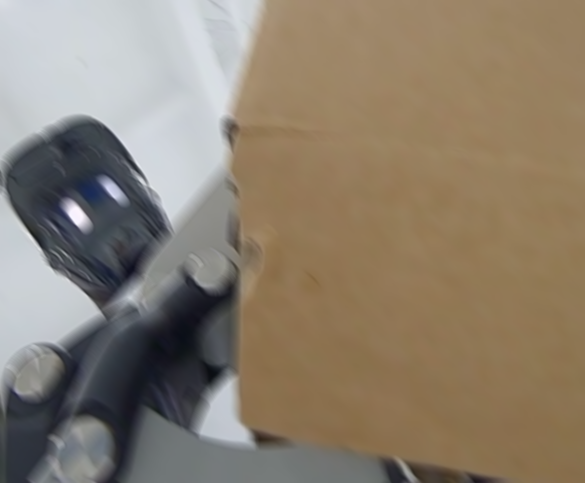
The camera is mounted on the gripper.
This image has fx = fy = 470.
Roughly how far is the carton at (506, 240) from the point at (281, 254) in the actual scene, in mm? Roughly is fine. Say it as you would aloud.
twenty-seven millimetres

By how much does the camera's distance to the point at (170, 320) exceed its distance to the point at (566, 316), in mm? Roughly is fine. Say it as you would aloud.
thirty-one millimetres

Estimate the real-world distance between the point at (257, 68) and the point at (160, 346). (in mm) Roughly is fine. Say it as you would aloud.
forty-eight millimetres

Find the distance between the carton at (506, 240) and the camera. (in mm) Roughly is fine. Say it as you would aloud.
fifty-six millimetres

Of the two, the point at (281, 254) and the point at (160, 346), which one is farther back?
the point at (160, 346)

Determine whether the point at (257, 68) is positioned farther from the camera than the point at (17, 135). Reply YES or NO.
NO

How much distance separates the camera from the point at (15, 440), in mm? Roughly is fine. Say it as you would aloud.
seventy-six millimetres

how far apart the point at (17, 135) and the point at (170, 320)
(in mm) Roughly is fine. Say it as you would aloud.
four thousand two hundred seventy-three millimetres

